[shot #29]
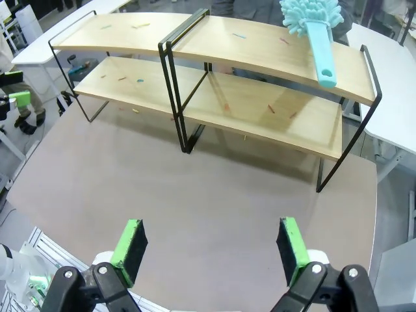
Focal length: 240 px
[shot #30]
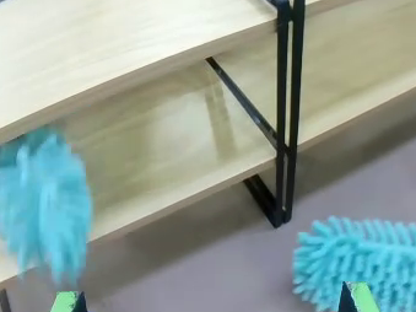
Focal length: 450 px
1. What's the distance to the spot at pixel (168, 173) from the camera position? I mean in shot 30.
~481 mm
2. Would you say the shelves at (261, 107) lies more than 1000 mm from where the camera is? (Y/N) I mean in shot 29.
N
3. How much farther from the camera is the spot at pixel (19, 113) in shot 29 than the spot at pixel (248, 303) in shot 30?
1605 mm
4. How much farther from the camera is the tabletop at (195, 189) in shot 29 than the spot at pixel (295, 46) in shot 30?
270 mm
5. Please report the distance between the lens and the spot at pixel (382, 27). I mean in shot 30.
~600 mm
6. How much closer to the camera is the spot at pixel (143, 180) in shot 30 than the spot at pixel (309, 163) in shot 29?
176 mm
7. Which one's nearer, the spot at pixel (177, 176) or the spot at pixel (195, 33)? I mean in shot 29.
The spot at pixel (195, 33)
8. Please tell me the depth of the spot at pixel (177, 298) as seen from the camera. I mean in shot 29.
~482 mm
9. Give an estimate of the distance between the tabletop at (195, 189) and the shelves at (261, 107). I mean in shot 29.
~276 mm
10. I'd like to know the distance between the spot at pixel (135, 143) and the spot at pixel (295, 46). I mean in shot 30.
~231 mm
